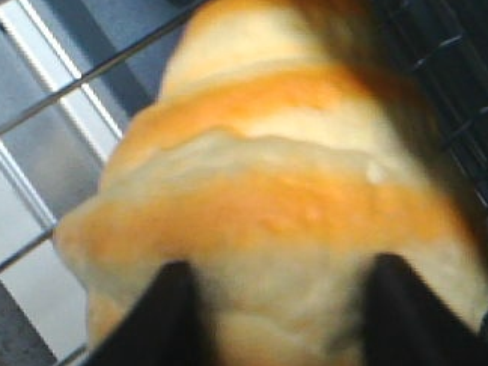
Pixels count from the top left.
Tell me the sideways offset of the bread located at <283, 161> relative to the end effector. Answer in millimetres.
1 mm left
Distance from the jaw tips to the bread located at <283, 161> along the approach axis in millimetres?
12 mm
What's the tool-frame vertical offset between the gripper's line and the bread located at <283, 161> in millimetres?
21 mm up
